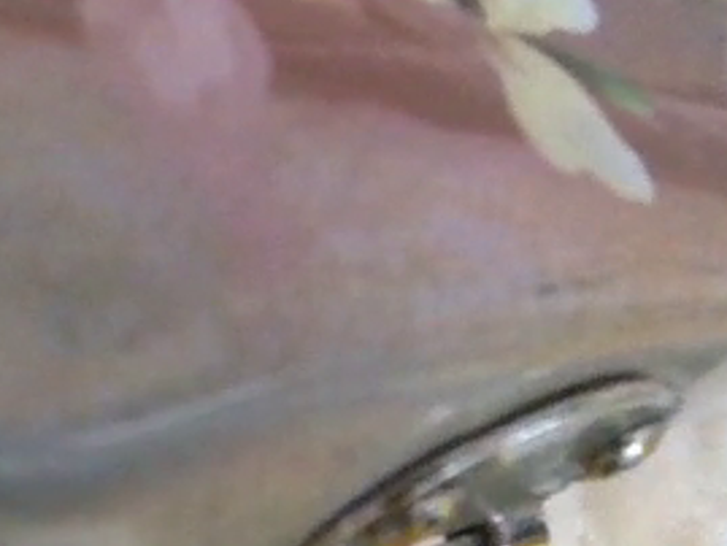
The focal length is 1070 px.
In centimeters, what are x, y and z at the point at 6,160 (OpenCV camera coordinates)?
(-1.9, -0.6, 5.5)

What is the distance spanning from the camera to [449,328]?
0.231 feet

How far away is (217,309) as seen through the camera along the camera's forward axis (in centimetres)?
6.1

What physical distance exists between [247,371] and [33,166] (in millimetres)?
17

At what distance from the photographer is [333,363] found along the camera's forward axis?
0.065m

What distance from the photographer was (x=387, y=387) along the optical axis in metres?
0.068

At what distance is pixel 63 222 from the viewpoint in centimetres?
5.6

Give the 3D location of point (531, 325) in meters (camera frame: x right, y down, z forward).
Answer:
(0.011, 0.004, 0.075)

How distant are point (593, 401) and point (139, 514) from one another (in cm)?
3.5

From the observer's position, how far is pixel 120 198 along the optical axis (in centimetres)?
5.9

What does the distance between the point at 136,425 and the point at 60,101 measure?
1.9cm

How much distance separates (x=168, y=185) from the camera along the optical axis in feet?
0.200

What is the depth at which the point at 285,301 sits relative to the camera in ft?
0.208

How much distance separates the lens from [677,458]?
0.960ft

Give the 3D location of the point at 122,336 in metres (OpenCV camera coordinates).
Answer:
(-0.013, 0.003, 0.057)
